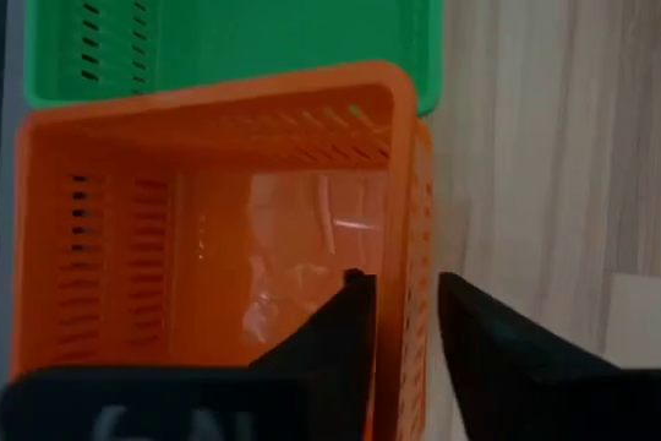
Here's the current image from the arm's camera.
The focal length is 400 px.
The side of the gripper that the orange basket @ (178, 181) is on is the left.
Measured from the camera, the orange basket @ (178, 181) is 19 cm away.
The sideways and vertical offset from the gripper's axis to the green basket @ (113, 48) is 13 cm to the left and 7 cm up.
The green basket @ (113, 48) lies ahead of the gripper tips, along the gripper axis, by 10 cm.
